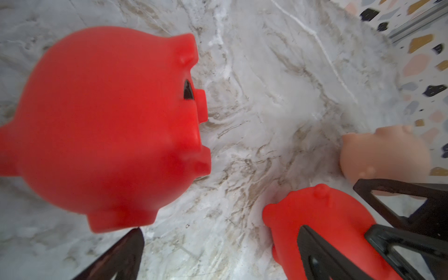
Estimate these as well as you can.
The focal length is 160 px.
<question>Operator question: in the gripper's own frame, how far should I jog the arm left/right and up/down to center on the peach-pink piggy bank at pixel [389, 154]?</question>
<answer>23.9 cm right, 2.2 cm down</answer>
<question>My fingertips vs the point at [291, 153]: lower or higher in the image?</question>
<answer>lower</answer>
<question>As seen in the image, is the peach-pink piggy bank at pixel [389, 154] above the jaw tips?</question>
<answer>yes</answer>
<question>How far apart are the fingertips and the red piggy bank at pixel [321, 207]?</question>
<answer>11.5 cm</answer>
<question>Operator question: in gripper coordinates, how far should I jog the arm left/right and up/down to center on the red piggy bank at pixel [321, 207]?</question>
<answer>9.8 cm right, 3.2 cm down</answer>
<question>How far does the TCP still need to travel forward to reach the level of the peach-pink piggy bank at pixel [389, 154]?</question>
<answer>13.1 cm</answer>
